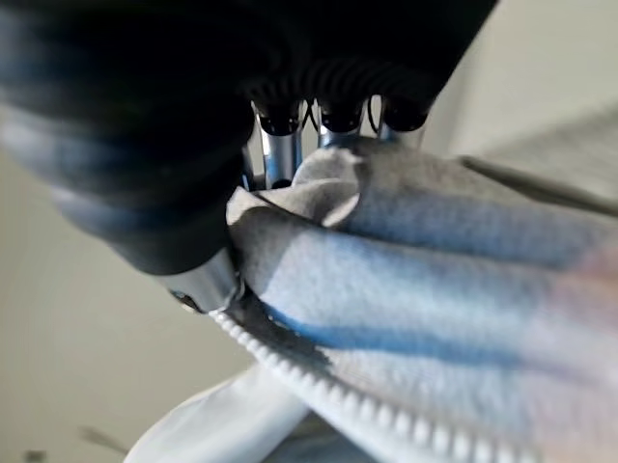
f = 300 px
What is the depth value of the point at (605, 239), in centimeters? 8.7 cm
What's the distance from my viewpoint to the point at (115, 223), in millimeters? 63 mm
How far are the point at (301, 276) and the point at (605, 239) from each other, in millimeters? 88 mm
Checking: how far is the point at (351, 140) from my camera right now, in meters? 0.120 m
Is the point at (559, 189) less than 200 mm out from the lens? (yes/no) No
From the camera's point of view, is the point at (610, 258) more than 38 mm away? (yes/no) Yes
